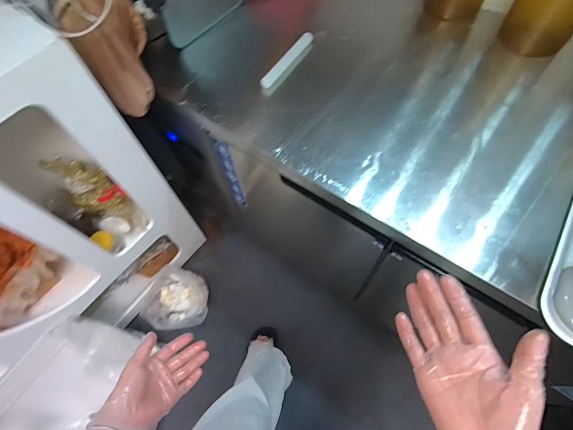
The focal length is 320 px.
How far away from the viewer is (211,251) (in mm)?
1513

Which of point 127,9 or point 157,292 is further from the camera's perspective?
point 157,292

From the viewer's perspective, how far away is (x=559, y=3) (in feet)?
2.585

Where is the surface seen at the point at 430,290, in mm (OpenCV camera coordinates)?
(142, 75, 312)

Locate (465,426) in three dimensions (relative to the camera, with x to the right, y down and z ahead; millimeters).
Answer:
(149, 176, 264)

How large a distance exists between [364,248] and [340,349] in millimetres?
430

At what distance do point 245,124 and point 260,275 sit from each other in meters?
0.711

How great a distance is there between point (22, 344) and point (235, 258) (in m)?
0.778

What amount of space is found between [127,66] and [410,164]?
4.526ft

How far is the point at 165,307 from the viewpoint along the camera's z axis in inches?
51.15

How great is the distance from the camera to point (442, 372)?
289mm

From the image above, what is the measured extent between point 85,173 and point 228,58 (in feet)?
1.813

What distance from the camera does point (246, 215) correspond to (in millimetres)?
1415

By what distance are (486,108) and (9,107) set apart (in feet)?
4.492

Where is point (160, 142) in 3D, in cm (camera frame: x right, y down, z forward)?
(-44.6, -25.4, 111.9)

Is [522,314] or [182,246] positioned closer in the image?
[522,314]

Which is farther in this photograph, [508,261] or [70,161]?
[70,161]

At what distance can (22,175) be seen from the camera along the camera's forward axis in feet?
2.948

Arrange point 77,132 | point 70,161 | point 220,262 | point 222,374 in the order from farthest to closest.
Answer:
point 220,262 > point 222,374 > point 70,161 > point 77,132

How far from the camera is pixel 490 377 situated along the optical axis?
274 millimetres

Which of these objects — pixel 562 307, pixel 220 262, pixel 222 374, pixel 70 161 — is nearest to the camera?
pixel 562 307

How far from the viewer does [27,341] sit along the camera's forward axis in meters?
1.032

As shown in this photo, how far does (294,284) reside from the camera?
1440 mm
